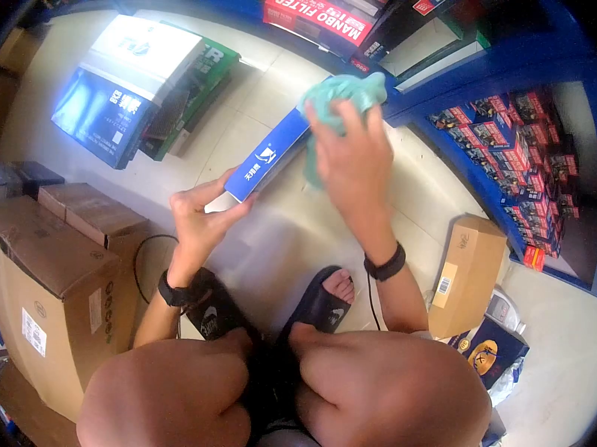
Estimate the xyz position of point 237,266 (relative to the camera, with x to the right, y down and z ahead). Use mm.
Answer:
(-141, 100, 511)

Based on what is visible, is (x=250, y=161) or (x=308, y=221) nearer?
(x=250, y=161)

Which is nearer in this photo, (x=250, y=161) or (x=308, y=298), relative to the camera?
(x=250, y=161)

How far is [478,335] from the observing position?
0.585 metres

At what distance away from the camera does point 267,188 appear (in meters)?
0.494

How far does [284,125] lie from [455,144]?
0.451 meters

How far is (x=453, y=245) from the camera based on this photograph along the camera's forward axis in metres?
0.550

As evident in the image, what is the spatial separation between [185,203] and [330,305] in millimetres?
393

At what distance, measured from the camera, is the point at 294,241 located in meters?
0.528

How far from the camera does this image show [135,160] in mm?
438

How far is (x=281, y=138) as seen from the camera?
266 mm

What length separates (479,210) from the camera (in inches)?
23.71

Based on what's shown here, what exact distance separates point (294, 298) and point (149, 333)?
34.9 cm

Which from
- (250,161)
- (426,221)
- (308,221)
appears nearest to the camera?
(250,161)

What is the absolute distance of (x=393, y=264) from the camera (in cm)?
29.6

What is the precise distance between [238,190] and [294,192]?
9.94 inches

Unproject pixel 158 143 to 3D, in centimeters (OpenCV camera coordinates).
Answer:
(-25.3, -15.0, 34.3)

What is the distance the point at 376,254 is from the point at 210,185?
227 millimetres

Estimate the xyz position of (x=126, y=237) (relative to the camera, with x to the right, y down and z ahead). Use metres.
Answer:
(-0.352, 0.025, 0.374)

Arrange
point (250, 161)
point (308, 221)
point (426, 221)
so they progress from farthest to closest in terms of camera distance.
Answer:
point (426, 221) > point (308, 221) > point (250, 161)

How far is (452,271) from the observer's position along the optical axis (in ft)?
1.800

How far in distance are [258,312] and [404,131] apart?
0.599 m
